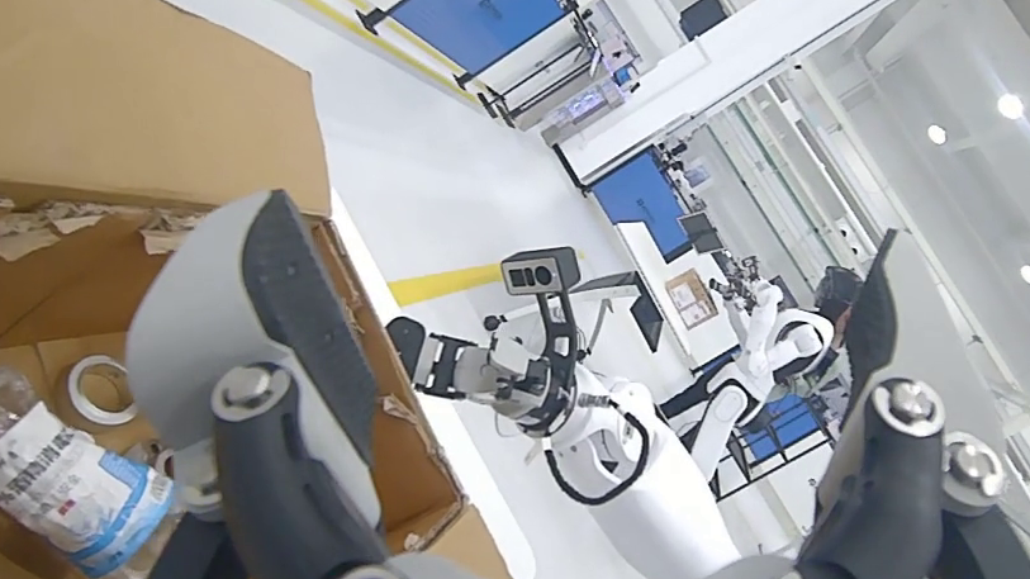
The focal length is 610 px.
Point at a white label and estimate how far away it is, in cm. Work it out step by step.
Pixel: (98, 504)
Opposite edges: (1, 437), (145, 540)
Apparent size = sqrt((145 - 1)**2 + (540 - 437)**2) = 177 px
Actual size ~ 8.9 cm
Depth = focal length * actual size / apparent size = 610 * 8.9 / 177 = 30.7 cm
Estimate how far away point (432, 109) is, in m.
4.008
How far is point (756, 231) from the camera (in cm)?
854.0
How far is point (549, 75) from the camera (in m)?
5.825
